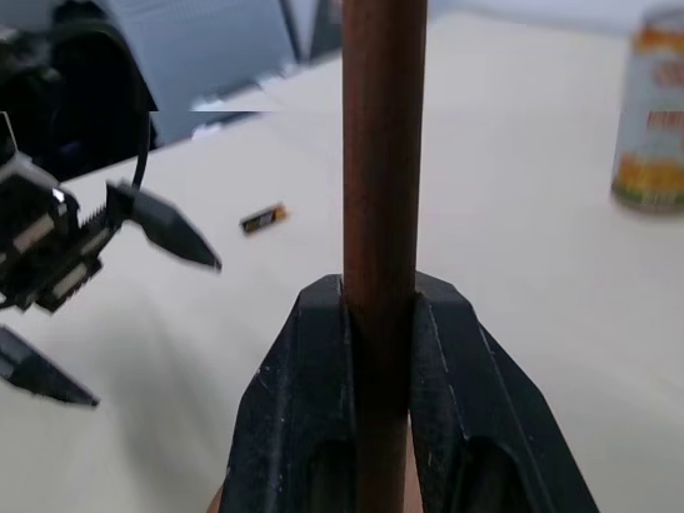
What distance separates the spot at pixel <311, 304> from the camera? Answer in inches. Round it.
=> 3 in
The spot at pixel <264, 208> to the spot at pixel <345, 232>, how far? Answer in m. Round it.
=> 0.45 m
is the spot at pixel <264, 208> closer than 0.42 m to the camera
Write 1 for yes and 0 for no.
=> 0
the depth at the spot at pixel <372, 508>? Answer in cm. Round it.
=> 9 cm
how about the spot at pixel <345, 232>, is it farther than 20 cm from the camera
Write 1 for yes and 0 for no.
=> 0
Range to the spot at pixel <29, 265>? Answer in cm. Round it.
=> 24 cm
